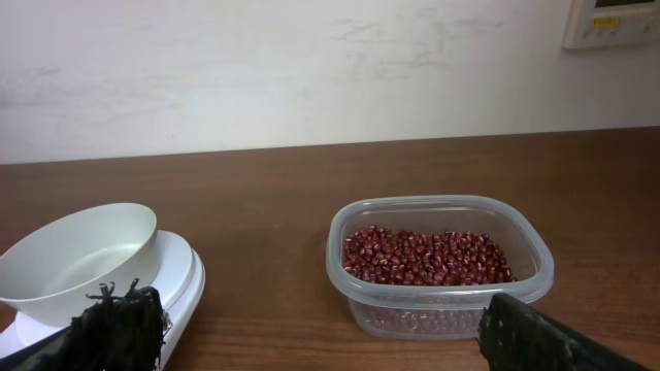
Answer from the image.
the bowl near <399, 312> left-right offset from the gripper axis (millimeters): right 51
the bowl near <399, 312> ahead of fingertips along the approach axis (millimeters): 109
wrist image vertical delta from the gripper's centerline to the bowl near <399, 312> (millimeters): down 112
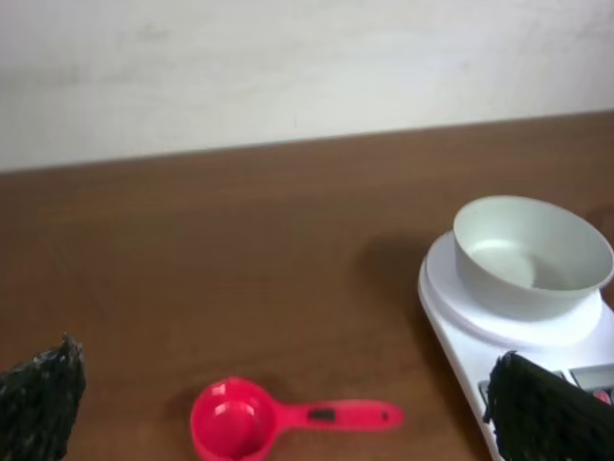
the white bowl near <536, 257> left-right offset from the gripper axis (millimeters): right 221
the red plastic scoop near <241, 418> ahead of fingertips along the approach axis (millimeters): 147
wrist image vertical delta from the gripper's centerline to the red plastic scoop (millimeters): down 194
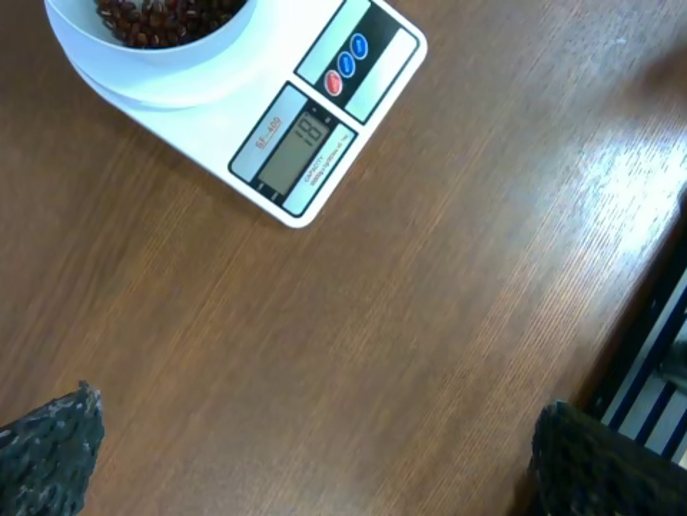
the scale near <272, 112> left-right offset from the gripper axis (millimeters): left 33
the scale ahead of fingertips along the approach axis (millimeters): 229
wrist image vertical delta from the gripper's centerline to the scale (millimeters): up 27
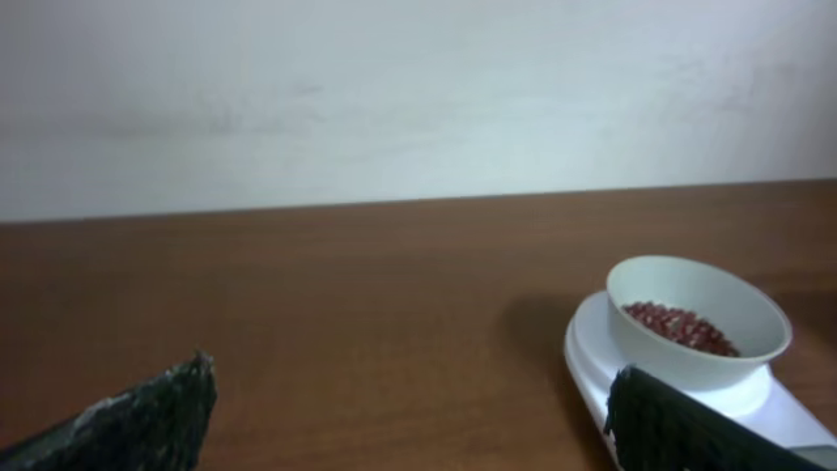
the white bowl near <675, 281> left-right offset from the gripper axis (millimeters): right 223
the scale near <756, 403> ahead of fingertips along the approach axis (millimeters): 147
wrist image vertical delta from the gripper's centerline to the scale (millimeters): down 167
